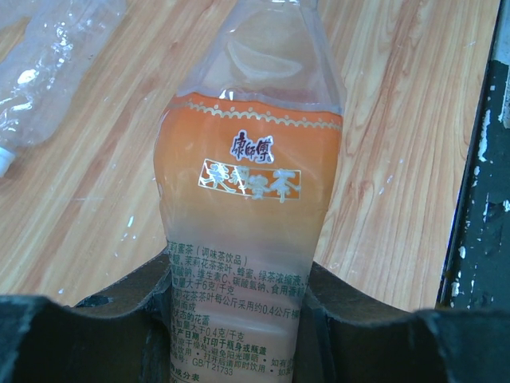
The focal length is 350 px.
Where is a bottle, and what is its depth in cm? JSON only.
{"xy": [246, 152], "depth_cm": 7.9}
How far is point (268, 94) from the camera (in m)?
0.08
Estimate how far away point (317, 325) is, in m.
0.06
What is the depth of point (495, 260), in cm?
20.4
